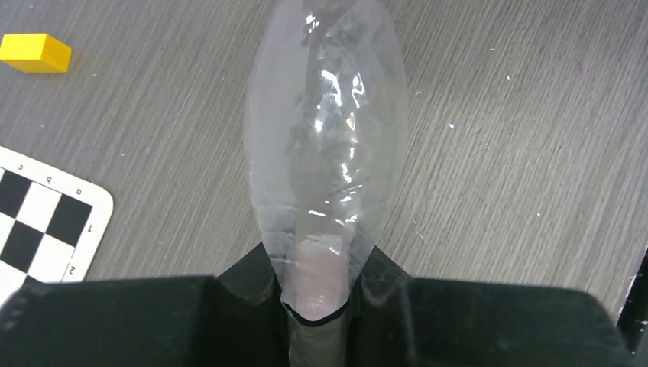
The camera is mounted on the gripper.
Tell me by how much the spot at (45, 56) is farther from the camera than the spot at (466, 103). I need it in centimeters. Around 6.6 cm.
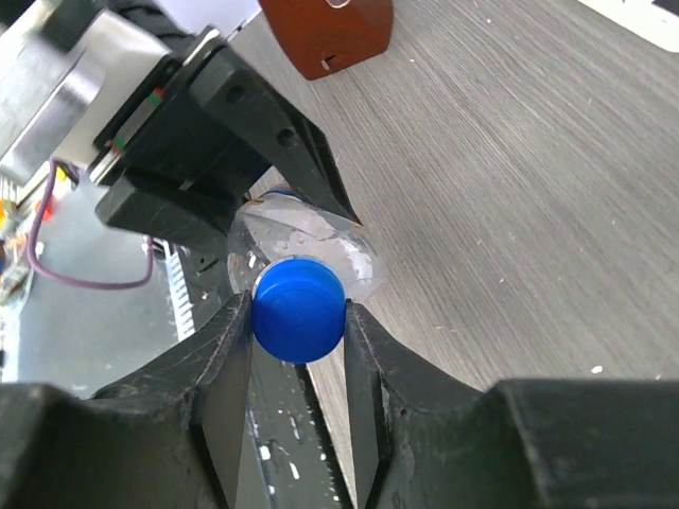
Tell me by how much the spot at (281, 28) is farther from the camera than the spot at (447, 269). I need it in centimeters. Around 8.9 cm.
